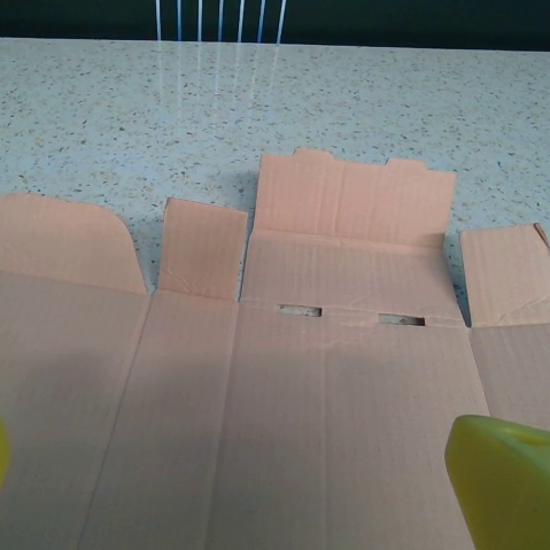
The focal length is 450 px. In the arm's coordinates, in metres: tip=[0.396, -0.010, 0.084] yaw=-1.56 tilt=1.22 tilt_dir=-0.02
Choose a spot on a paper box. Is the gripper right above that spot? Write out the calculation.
Paper box: at (231, 366)
Where the gripper would land: (209, 526)
Gap right in the picture ≈ 0.008 m
Gap up in the picture ≈ 0.060 m
Picture right, in the arm's axes = (cos(yaw), sin(yaw)) = (cos(-1.56), sin(-1.56)) = (0.011, -1.000)
Picture up, in the arm's axes = (-sin(yaw), cos(yaw)) = (1.000, 0.011)
Move = gap right × picture right + gap up × picture up = 0.008 × (0.011, -1.000) + 0.060 × (1.000, 0.011) = (0.060, -0.007) m
Target = tip + move = (0.396, -0.010) + (0.060, -0.007) = (0.456, -0.017) m
Length of the move = √(0.060² + (-0.007)²) = 0.060 m
Lined up (within 0.02 m)? 0.060 ≥ 0.02, so no
